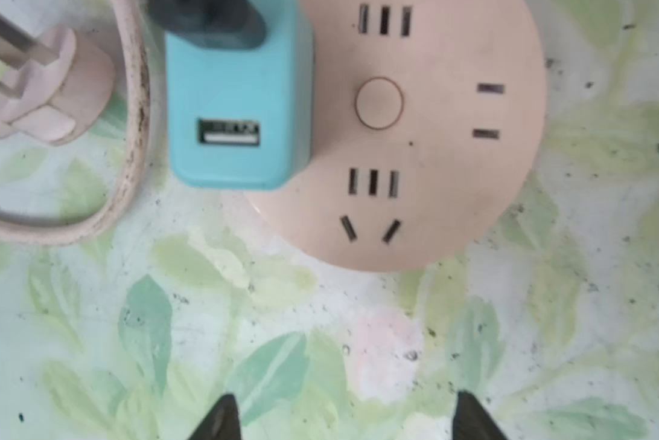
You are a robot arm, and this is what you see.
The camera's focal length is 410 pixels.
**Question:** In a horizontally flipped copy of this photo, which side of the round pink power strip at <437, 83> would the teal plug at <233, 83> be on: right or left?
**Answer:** right

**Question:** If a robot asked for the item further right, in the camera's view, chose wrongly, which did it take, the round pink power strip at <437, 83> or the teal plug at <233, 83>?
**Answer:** the teal plug

